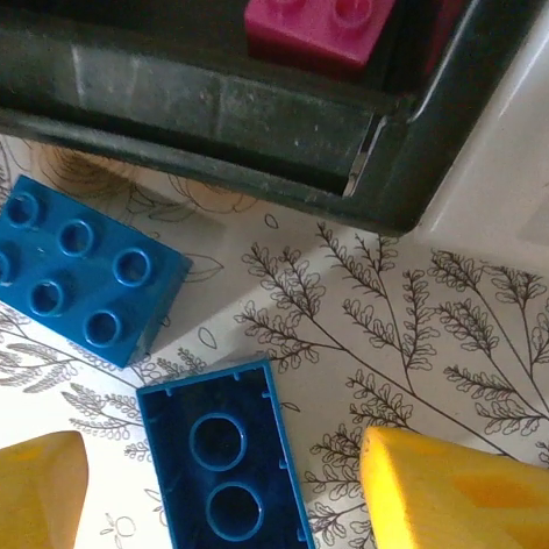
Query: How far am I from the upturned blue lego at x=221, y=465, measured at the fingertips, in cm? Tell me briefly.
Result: The separation between the fingertips and the upturned blue lego at x=221, y=465 measures 1.1 cm.
